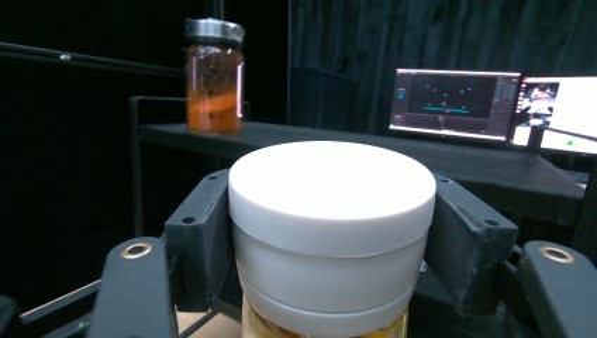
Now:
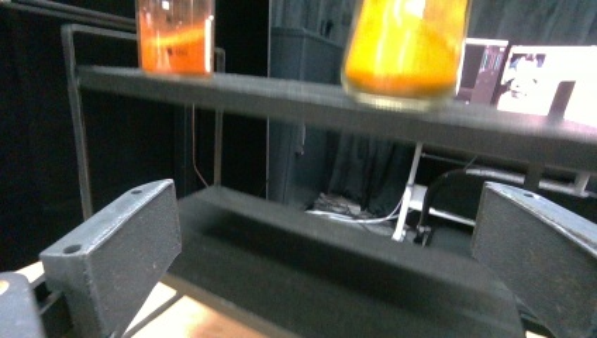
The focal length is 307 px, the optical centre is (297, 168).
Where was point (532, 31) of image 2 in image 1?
[545, 62]
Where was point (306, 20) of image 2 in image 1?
[323, 58]
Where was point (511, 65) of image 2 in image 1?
[525, 95]
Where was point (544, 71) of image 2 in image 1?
[558, 99]
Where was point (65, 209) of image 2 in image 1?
[104, 238]
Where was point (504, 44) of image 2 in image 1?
[517, 76]
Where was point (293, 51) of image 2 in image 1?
[311, 89]
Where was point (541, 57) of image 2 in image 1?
[555, 86]
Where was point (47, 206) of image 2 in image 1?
[87, 235]
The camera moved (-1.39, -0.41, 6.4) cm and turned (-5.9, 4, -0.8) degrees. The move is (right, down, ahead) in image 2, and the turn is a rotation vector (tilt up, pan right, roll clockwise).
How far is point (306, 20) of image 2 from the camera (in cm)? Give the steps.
Same point in image 1: (323, 58)
Lens distortion: small
Corrected for the turn = (323, 58) rotated by (5.9, -4, 0.8) degrees = (304, 22)
Parallax in x = 304 - 306 = -2 px, too small to triangulate
Depth by eye ~ 235.4 cm
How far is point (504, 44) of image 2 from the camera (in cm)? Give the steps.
Same point in image 1: (517, 76)
Lens distortion: small
Corrected for the turn = (517, 76) rotated by (5.9, -4, 0.8) degrees = (495, 49)
Parallax in x = 495 - 504 = -9 px, too small to triangulate
Depth by eye ~ 166.7 cm
